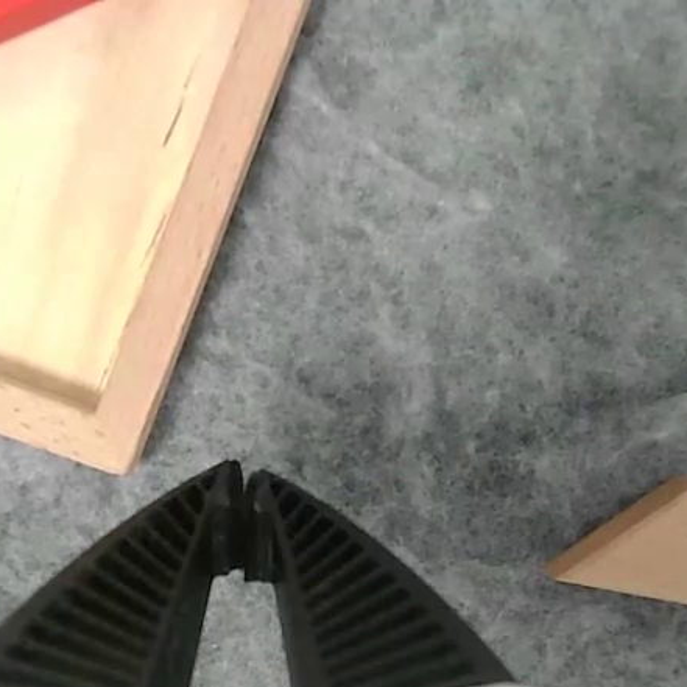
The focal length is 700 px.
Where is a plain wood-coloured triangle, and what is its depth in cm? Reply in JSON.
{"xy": [664, 552], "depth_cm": 13.9}
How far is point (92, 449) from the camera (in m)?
0.131
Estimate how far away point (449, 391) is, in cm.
14.4
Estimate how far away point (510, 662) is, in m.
0.147
